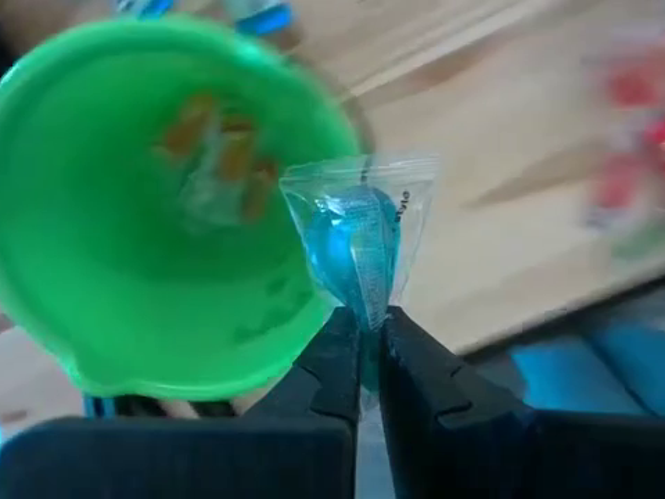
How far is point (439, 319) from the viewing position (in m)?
0.379

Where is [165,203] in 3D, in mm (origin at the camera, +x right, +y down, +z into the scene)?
(-106, -29, 281)

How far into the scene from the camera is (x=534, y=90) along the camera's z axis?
308 mm

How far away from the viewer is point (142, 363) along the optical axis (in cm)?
21.9

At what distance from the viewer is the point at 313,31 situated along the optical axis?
0.924ft

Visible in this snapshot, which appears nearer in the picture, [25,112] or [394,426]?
[394,426]

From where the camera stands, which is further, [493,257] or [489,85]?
[493,257]

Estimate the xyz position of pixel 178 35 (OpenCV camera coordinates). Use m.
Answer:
(-0.057, -0.079, 0.163)

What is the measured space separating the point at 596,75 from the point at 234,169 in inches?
9.95

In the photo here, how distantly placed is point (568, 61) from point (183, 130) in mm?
256

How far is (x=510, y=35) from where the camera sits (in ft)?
0.960

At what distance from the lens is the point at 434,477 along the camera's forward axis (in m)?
0.061

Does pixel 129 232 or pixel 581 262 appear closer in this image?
pixel 129 232

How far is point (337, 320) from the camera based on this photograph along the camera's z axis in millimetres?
95

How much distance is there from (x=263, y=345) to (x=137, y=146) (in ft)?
0.445

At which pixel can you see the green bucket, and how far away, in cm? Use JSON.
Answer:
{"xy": [32, 126], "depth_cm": 18.6}

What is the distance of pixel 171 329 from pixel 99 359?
39mm

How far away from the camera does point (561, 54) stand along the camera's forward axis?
11.82 inches
